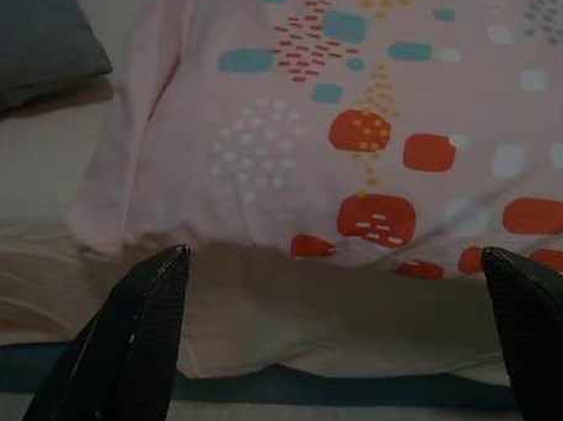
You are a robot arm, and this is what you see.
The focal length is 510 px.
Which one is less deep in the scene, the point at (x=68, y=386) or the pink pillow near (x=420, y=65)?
point at (x=68, y=386)
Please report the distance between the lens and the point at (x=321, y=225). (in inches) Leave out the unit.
13.2
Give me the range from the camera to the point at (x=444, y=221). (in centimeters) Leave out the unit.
31.8
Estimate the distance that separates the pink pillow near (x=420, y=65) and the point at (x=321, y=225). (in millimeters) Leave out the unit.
134
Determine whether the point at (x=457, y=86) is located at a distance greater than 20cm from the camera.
Yes
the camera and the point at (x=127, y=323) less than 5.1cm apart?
No
